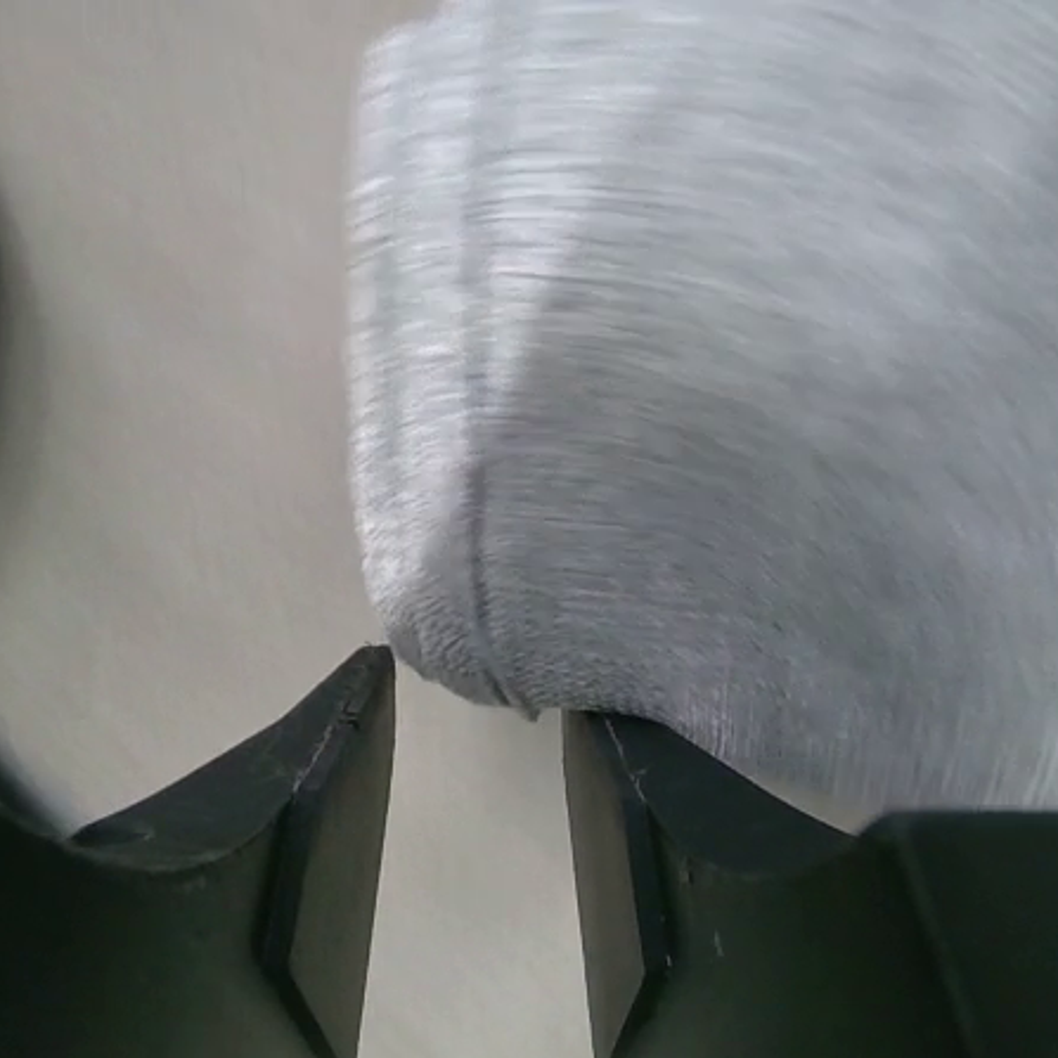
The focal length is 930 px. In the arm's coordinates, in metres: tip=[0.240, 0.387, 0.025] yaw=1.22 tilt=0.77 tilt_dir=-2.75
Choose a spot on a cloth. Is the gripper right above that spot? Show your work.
Cloth: at (801, 332)
Going straight down, the gripper lands at: (473, 678)
Gap right in the picture ≈ 0.043 m
Gap up in the picture ≈ 0.056 m
Picture right, in the arm's axes = (cos(yaw), sin(yaw)) = (cos(1.22), sin(1.22)) = (0.344, 0.939)
Picture up, in the arm's axes = (-sin(yaw), cos(yaw)) = (-0.939, 0.344)
Move = gap right × picture right + gap up × picture up = 0.043 × (0.344, 0.939) + 0.056 × (-0.939, 0.344) = (-0.038, 0.060) m
Target = tip + move = (0.240, 0.387) + (-0.038, 0.060) = (0.202, 0.447) m
Length of the move = √((-0.038)² + 0.060²) = 0.071 m
Lined up (within 0.02 m)? 0.071 ≥ 0.02, so no
